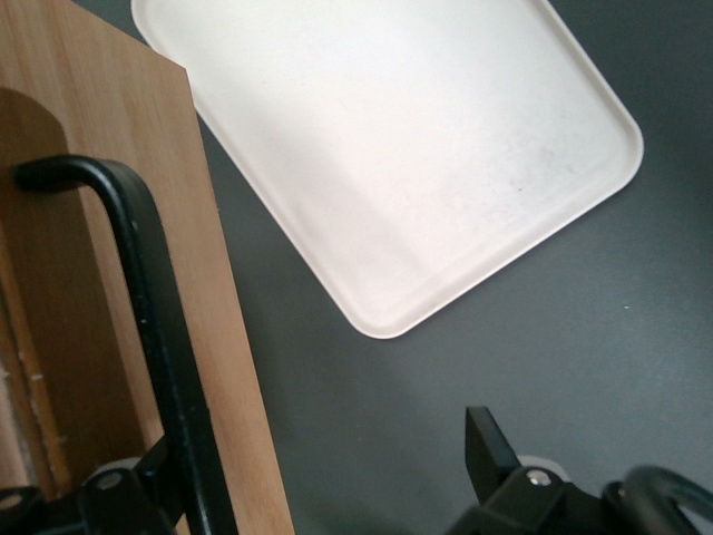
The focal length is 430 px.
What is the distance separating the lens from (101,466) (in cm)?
12.0

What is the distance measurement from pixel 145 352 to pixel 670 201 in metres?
0.370

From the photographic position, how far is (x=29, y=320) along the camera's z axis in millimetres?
111

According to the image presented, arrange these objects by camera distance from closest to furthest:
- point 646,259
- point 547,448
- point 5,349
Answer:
point 5,349, point 646,259, point 547,448

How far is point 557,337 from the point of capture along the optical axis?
35.6cm

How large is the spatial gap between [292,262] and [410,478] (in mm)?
230

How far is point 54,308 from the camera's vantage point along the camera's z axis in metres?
0.117

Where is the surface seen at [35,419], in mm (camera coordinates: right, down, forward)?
(-83, 38, 108)

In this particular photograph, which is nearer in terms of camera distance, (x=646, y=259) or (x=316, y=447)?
(x=646, y=259)

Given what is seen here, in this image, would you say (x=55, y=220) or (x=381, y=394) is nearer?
(x=55, y=220)

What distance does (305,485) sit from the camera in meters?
0.423

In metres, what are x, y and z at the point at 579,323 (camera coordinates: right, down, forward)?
(0.180, 0.046, 0.352)

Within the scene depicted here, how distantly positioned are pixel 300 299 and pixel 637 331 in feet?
0.934

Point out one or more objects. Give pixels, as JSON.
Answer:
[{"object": "thin black wire handle", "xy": [157, 323]}]

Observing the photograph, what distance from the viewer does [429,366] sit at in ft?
1.249

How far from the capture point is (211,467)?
0.385 feet

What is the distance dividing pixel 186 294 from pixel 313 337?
22.9 centimetres

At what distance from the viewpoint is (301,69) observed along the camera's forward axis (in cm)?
36.0
